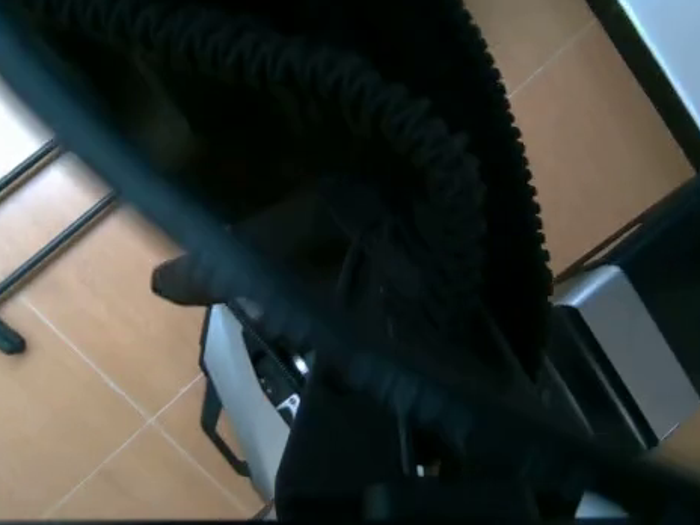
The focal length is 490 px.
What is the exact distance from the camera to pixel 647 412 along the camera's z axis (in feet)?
1.24

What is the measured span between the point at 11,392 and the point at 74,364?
0.14 meters

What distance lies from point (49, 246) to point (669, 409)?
1.15 m

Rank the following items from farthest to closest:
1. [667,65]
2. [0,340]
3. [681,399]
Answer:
1. [667,65]
2. [0,340]
3. [681,399]

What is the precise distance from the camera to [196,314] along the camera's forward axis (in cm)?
115.9

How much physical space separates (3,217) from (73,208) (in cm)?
13.7

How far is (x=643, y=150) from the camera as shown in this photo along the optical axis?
4.816ft

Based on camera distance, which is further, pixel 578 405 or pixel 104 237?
pixel 104 237

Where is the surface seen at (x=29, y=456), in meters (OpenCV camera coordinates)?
(-0.706, 0.428, 1.087)

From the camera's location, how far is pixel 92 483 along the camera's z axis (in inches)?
44.02

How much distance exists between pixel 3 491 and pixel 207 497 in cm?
43.2

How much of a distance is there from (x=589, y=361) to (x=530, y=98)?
117.9 centimetres

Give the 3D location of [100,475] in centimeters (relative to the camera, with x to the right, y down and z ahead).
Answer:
(-56.8, 48.8, 112.2)

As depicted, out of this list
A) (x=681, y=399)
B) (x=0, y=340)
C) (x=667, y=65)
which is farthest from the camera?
(x=667, y=65)

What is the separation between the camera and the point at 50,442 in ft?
3.60

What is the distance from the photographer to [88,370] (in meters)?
1.11

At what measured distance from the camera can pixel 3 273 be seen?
106.2cm

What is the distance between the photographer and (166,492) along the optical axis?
3.794 feet

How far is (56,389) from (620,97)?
169.7 centimetres

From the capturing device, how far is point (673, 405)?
1.257ft

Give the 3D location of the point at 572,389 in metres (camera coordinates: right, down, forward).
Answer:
(0.182, 0.103, 0.391)

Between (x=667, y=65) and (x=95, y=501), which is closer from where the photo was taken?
(x=95, y=501)

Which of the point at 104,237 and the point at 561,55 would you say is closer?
the point at 104,237
